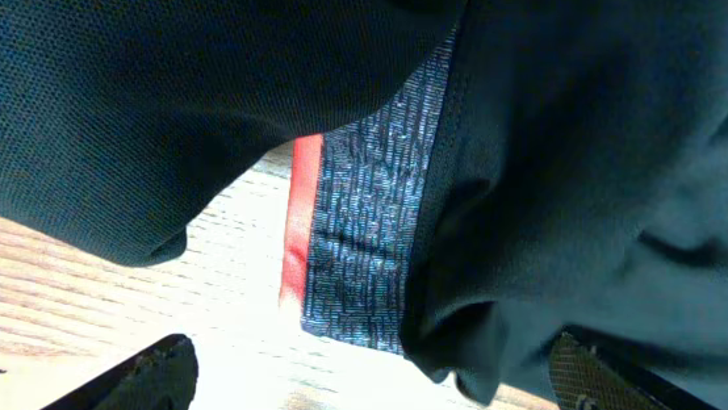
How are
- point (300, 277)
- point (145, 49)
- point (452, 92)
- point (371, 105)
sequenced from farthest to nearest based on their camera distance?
point (300, 277) > point (452, 92) > point (371, 105) > point (145, 49)

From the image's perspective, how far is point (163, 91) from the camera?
0.088m

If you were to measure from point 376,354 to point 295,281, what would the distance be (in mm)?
48

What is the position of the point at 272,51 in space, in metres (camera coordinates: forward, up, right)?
(0.089, 0.032, -0.019)

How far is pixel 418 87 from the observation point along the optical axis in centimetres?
13.0

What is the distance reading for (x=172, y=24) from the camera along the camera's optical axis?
0.268 ft

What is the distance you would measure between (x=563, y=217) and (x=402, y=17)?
8.4 cm

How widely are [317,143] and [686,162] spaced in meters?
0.121

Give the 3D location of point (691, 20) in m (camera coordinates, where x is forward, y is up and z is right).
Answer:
(0.121, 0.054, 0.096)

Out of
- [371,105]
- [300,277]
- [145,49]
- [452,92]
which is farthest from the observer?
[300,277]

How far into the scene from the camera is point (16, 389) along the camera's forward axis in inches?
7.26

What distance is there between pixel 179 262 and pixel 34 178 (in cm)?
7.7

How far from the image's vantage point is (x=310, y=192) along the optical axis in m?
0.149

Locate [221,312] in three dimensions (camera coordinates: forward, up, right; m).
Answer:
(0.171, -0.043, -0.057)

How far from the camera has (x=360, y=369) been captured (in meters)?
0.182

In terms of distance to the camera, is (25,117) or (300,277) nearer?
(25,117)

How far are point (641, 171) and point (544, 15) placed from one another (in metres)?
0.058

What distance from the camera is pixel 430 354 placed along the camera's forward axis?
15.6 centimetres

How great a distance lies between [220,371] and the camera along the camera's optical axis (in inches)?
7.16

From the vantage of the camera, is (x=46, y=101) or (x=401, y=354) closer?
(x=46, y=101)

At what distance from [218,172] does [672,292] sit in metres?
0.169

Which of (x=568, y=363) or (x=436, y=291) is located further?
(x=436, y=291)

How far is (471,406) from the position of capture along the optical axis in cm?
19.0
